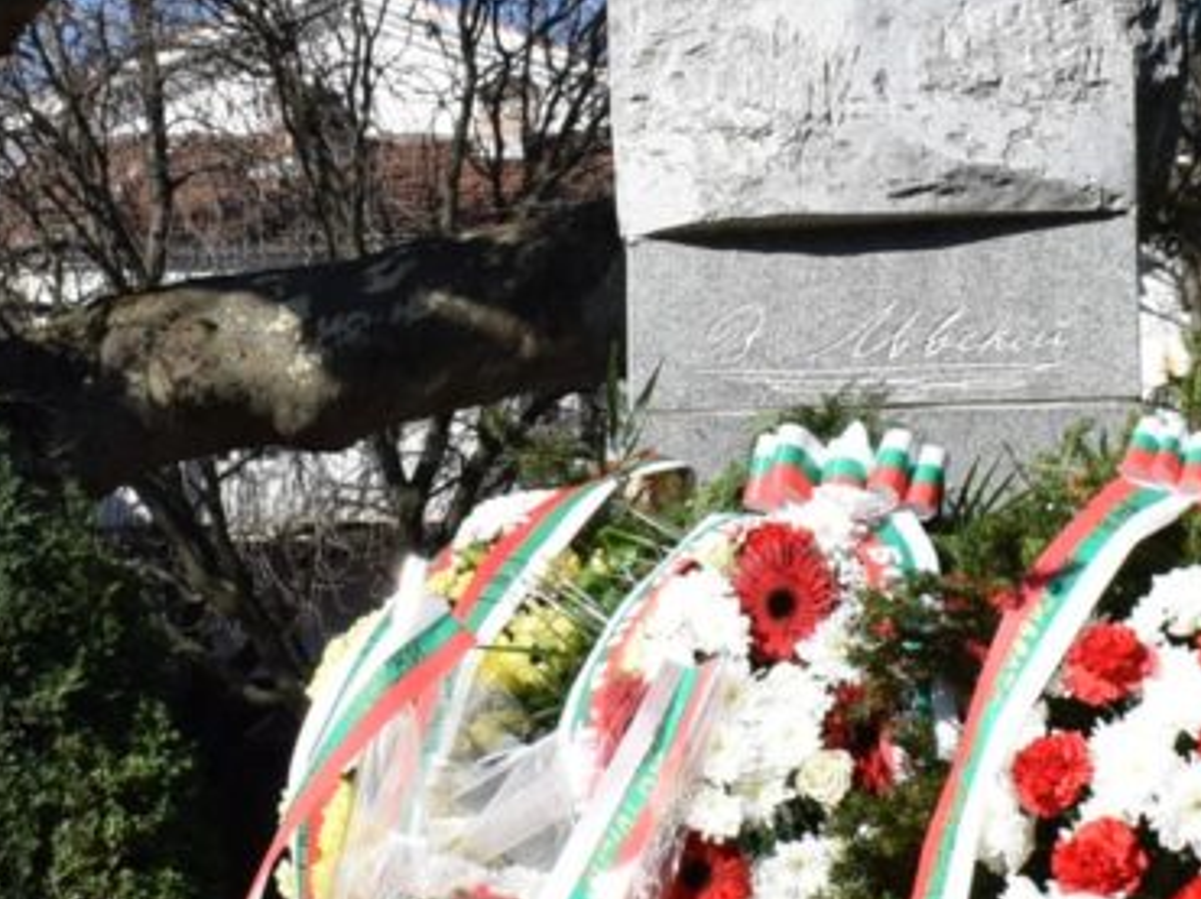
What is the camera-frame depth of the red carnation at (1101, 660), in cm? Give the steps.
Opposite edges: (1059, 667), (1153, 667)
True span across the line of sight ≈ 12.3 cm
Span in pixels = 1153 - 1059 = 94 px
Focal length ≈ 3520 px
Distance = focal length × true span / span in pixels = 3520 × 12.3 / 94 = 460.6 cm
